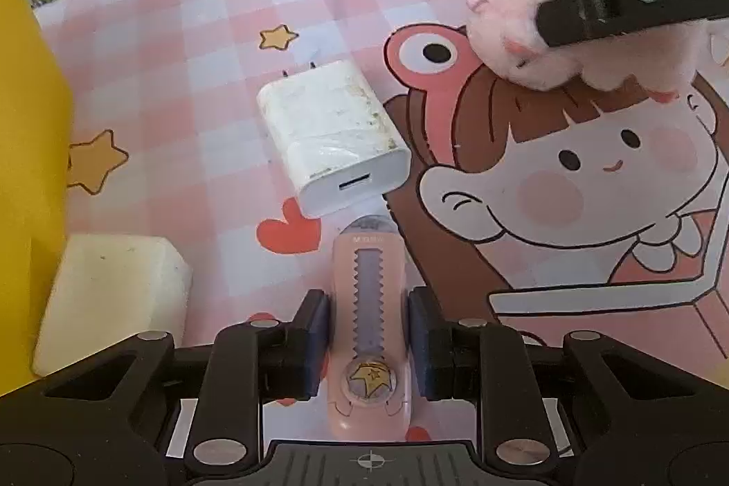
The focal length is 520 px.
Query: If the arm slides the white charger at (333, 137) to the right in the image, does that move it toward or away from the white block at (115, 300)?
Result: Away from.
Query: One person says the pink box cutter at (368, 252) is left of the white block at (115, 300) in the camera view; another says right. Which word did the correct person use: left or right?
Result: Right.
